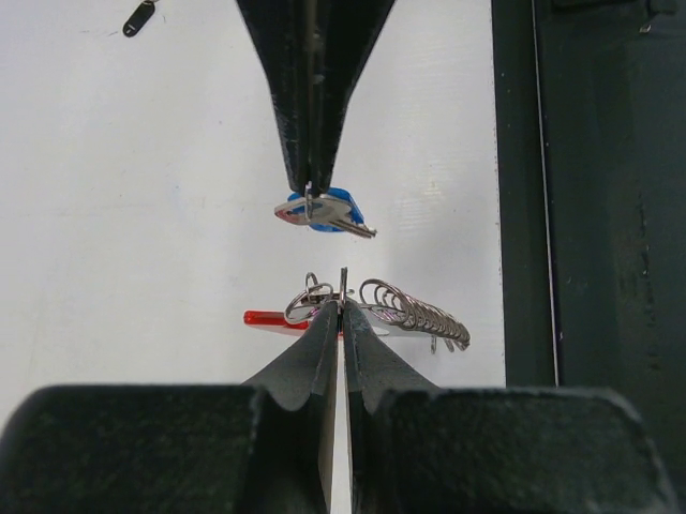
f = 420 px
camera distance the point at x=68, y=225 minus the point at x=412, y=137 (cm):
7.3
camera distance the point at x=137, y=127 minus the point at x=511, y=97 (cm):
8.9
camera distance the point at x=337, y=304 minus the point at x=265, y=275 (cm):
-22.3
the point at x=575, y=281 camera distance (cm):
30.4
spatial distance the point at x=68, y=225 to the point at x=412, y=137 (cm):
36.1
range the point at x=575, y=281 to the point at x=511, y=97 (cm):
16.1
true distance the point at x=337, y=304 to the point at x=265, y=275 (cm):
23.3
